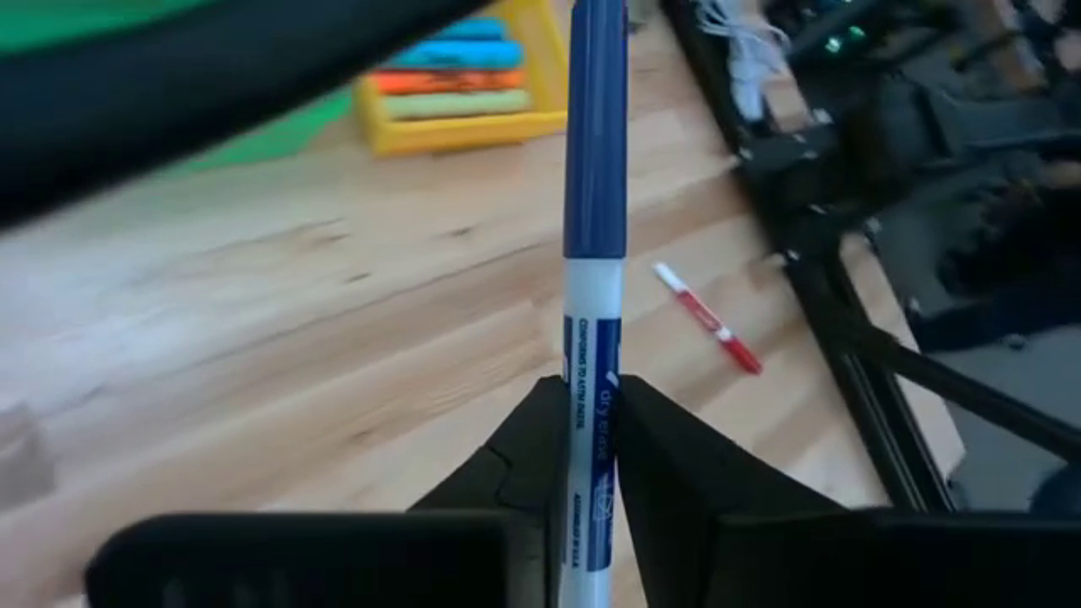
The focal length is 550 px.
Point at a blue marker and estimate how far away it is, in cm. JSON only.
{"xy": [593, 201], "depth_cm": 10.1}
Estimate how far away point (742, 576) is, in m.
0.054
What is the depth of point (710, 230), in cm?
50.5
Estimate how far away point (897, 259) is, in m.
2.600
